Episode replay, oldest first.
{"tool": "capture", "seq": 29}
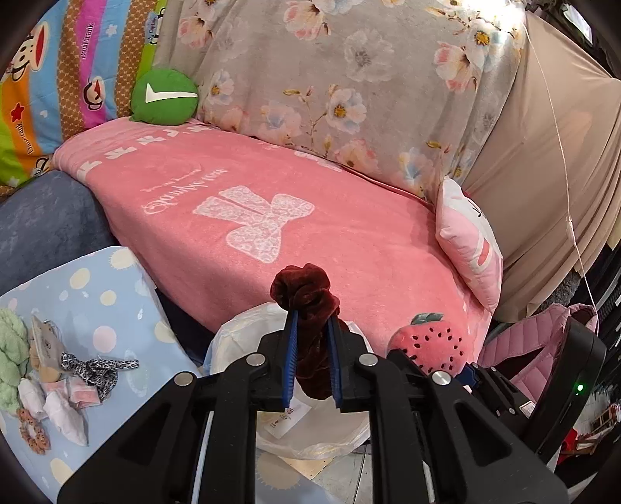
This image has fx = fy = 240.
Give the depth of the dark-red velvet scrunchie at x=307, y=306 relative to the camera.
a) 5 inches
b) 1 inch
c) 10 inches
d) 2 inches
a
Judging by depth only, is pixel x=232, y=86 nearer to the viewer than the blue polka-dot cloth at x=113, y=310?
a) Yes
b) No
b
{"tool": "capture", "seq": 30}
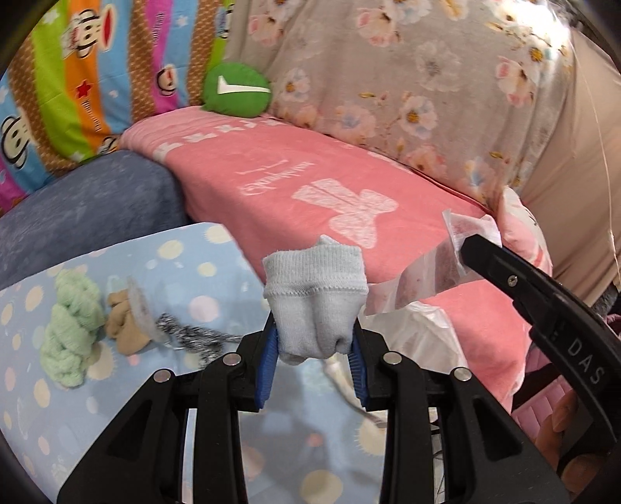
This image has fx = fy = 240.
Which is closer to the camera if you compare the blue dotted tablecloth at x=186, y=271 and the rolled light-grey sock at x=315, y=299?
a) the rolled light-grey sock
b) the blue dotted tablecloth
a
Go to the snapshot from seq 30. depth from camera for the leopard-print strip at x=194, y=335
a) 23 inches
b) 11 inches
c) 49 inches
b
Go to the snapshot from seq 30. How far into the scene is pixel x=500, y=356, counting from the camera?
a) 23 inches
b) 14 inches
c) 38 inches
b
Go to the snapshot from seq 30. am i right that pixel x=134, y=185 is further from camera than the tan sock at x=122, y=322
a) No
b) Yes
b
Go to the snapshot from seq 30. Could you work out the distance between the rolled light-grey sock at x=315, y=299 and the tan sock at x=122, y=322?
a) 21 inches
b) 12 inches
b
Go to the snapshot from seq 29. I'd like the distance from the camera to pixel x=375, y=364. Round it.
3 inches
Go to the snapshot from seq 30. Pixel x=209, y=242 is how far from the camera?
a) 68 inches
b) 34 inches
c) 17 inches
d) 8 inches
c
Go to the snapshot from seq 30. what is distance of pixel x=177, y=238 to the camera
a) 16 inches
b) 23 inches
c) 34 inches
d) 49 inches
a
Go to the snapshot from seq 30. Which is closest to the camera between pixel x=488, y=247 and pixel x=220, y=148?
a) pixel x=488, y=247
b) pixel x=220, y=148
a
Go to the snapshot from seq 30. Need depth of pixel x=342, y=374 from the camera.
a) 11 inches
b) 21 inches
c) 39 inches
a
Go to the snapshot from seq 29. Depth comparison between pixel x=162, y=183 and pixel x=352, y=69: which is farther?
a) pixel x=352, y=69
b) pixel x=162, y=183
a
